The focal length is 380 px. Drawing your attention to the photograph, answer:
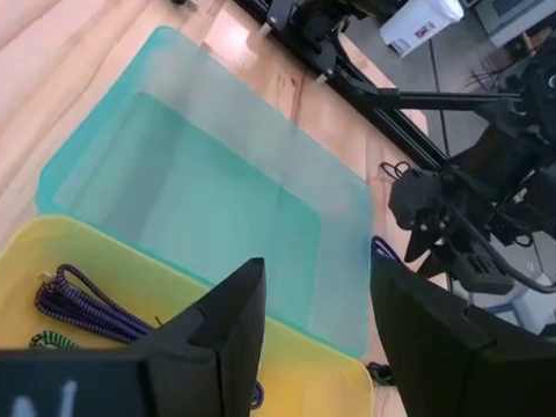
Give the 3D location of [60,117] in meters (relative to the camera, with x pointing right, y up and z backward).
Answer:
(-0.162, 0.068, -0.282)

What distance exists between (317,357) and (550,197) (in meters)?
0.242

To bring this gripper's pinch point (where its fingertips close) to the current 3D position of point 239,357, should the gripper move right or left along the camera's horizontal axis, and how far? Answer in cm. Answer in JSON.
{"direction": "left", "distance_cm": 2.0}

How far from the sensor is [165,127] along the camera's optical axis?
1.118 ft

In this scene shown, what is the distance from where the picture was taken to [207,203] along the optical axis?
1.109 feet

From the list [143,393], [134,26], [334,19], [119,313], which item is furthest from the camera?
[334,19]

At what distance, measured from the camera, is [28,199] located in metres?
0.247

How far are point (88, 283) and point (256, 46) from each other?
380 mm

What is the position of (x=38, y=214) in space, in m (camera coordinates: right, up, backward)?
(-0.123, -0.003, -0.194)

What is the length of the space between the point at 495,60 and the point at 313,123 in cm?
584.6

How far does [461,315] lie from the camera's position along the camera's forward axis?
0.069 metres

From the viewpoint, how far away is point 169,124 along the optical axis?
346 millimetres

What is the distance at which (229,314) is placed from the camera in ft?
0.231

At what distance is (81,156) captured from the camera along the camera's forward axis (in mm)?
280

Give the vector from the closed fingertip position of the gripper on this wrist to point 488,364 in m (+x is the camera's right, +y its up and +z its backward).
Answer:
(0.019, -0.003, 0.054)

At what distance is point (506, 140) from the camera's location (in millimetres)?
337

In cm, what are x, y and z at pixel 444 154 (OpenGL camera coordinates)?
(31.6, 10.2, -70.4)

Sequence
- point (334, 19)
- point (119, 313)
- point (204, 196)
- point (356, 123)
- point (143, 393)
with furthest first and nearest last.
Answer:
point (356, 123) > point (334, 19) > point (204, 196) > point (119, 313) > point (143, 393)

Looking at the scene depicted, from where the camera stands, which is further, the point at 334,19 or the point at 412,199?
the point at 334,19

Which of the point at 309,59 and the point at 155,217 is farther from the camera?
the point at 309,59

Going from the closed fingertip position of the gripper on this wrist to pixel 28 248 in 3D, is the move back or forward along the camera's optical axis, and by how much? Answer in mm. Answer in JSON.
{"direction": "forward", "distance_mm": 83}

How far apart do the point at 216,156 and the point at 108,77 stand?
11.4cm

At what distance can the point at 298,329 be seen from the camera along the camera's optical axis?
0.255 metres

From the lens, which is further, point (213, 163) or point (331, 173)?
point (331, 173)

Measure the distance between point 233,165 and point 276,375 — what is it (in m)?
0.199

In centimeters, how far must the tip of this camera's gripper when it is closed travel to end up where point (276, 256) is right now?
25.7

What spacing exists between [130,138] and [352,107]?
15.25 inches
